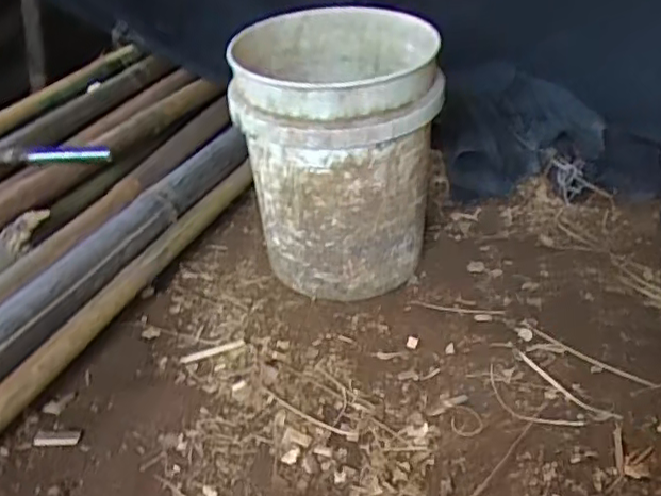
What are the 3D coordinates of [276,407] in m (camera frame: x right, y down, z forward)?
(-0.070, 0.205, 0.865)

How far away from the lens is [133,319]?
100.3 centimetres

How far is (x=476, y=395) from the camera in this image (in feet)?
2.87

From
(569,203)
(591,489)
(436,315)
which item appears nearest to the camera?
(591,489)

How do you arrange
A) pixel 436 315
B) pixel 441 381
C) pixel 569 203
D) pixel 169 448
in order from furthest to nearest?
pixel 569 203, pixel 436 315, pixel 441 381, pixel 169 448

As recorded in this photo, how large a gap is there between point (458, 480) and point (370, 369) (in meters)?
0.20

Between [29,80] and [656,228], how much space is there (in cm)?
128.3

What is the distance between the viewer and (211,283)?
1102 mm

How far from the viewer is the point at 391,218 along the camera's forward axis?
987 millimetres

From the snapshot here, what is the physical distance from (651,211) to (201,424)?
0.88m

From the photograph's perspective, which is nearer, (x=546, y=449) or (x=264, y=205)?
(x=546, y=449)

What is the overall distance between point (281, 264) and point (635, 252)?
1.915ft

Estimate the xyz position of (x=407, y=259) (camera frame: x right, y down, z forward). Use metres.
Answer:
(0.122, 0.018, 1.061)

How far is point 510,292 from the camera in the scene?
104.4 cm

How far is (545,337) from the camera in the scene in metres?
0.96

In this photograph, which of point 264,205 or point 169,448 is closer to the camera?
point 169,448

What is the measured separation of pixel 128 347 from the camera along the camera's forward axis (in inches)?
38.14

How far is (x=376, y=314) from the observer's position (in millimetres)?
1020

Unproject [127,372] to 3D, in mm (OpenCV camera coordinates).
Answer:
(-286, 174, 944)

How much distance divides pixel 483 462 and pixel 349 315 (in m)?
0.31

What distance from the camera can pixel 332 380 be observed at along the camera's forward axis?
0.91 m

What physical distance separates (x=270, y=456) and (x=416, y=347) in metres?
0.27

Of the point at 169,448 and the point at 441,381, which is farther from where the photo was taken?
the point at 441,381
